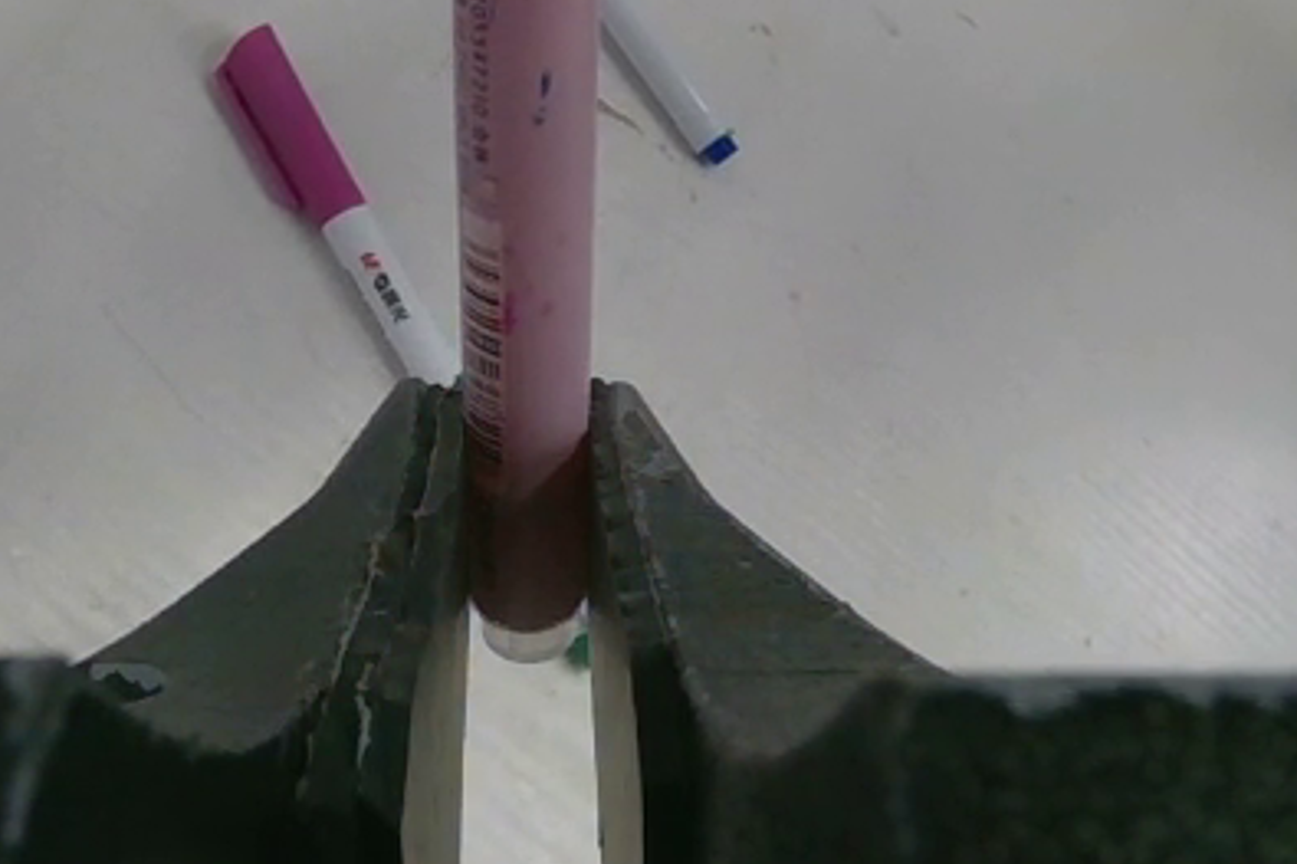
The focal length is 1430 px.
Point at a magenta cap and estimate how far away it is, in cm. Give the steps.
Pixel: (264, 83)
Edges: (239, 41), (334, 214)
Span in the image = √((334 - 239)² + (214 - 41)²) = 197 px
Physical span ≈ 3.9 cm
Distance from the camera = focal length × physical span / span in the image = 1430 × 3.9 / 197 = 28.3 cm
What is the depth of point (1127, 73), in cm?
41.4
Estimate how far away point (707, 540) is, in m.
0.100
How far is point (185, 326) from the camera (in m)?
0.260
